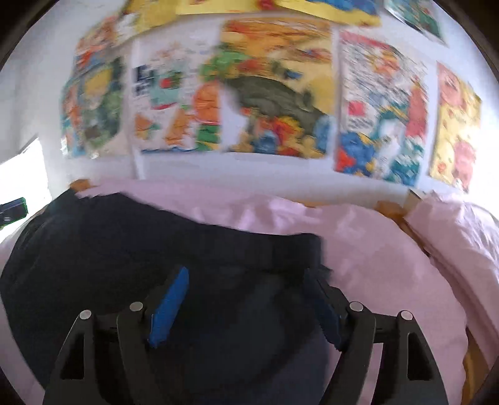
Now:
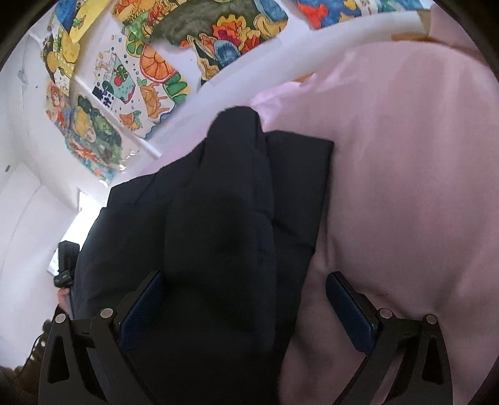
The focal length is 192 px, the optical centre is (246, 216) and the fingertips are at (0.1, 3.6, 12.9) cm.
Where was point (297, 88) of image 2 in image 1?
[305, 213]
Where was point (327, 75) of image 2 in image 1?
[336, 221]
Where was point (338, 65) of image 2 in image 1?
[344, 217]
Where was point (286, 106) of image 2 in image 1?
[298, 227]
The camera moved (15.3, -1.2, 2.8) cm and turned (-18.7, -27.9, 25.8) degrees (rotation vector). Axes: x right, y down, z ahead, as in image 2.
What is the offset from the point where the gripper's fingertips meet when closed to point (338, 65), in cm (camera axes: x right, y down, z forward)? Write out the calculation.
In image 1: (344, 217)
Lens distortion: too large to triangulate
Estimated depth ≈ 14.6 cm
Right of the camera ≈ 10.4 cm
Down from the camera ≈ -17.0 cm
From the fingertips = (right, down, depth) - fingertips = (10.4, -17.0, 14.6) - (0.1, 3.6, 12.9) = (10.3, -20.6, 1.7) cm
Would closing now pinch that exact spot? no
